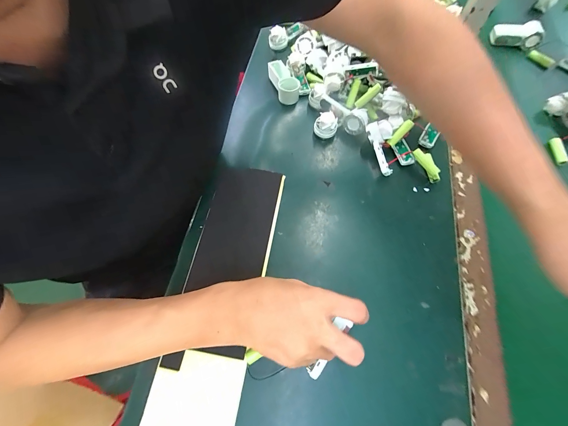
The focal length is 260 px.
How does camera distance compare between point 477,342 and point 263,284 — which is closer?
point 263,284

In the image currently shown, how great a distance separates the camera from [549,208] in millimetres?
222

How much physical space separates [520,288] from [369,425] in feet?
1.071

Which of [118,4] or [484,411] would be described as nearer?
[118,4]

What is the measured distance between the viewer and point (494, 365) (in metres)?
0.317

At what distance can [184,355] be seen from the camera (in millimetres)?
319

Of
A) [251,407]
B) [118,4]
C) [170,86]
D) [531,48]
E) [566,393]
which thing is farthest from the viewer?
[531,48]

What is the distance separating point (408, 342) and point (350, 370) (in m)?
0.083

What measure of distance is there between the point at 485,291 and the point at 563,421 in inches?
7.51

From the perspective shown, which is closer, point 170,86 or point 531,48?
point 170,86

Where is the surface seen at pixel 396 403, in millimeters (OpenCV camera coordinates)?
(132, 223, 303)

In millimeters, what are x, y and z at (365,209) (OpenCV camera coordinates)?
(133, -6, 420)

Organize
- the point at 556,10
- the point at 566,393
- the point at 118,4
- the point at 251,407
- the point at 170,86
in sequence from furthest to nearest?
1. the point at 556,10
2. the point at 566,393
3. the point at 251,407
4. the point at 170,86
5. the point at 118,4

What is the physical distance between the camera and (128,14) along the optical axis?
0.160 metres

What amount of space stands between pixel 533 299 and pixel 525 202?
264 mm

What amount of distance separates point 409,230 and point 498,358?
0.615 feet

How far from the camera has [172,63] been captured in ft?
0.763

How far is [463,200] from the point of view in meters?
0.422

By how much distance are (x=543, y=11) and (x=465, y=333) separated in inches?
36.40

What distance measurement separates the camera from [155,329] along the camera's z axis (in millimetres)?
255

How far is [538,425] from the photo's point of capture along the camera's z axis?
35.6 centimetres

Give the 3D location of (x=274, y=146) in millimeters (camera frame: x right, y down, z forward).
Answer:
(-18, -127, 492)

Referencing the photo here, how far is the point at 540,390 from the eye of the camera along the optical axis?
373 mm
